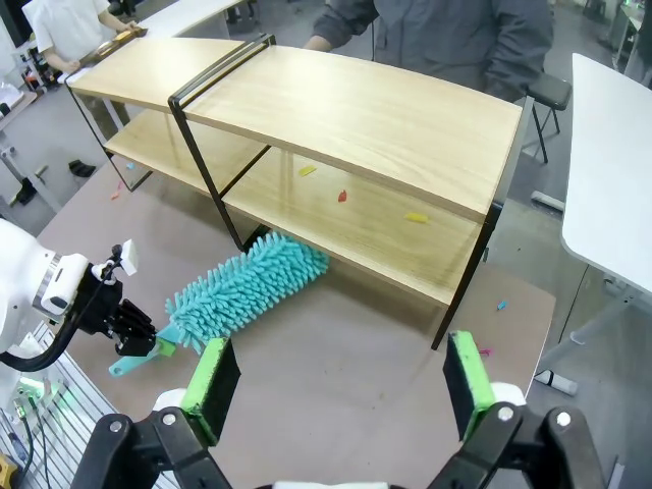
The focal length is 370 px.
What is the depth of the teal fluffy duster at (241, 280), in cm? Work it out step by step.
Actual size: about 9.2 cm
Edge pixels: (228, 260), (262, 312)
Apparent size = sqrt((262 - 228)^2 + (312 - 260)^2) = 62 px
Depth = focal length * actual size / apparent size = 370 * 9.2 / 62 = 54.9 cm
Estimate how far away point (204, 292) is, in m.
0.50
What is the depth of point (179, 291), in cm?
62.5
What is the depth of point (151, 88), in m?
0.46
